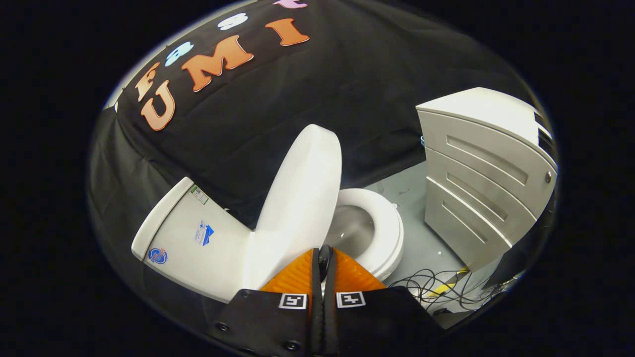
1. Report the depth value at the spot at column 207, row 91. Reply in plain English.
The camera sees the spot at column 207, row 91 at a depth of 23 inches.
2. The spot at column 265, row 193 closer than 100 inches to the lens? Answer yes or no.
yes
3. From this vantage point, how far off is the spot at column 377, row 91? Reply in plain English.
In camera coordinates, the spot at column 377, row 91 has a depth of 30 inches.
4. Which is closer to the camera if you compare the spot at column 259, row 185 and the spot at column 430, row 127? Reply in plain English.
The nearer to the camera, of the spot at column 259, row 185 and the spot at column 430, row 127, is the spot at column 430, row 127.
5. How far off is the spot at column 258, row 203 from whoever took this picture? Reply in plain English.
The spot at column 258, row 203 is at a depth of 43 inches.
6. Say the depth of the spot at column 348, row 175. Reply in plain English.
The distance from the camera to the spot at column 348, row 175 is 42 inches.
